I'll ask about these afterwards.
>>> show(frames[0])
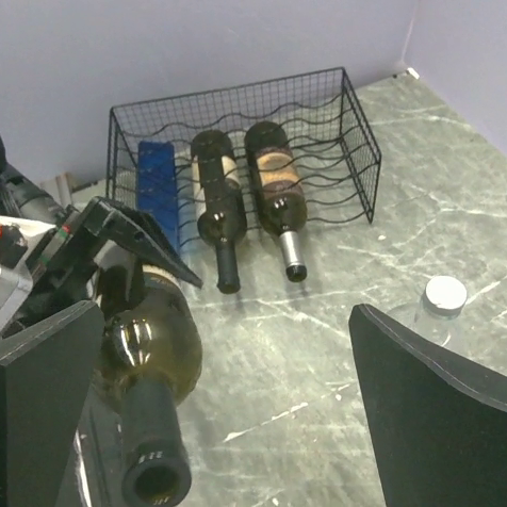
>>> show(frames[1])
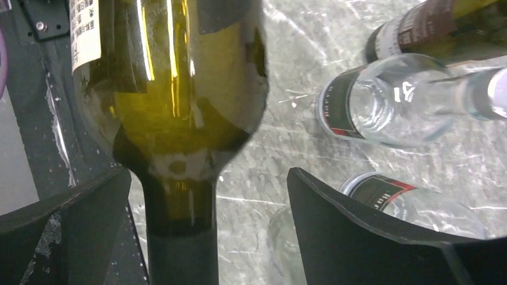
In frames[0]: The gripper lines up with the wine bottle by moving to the left.
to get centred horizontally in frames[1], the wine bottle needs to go right.
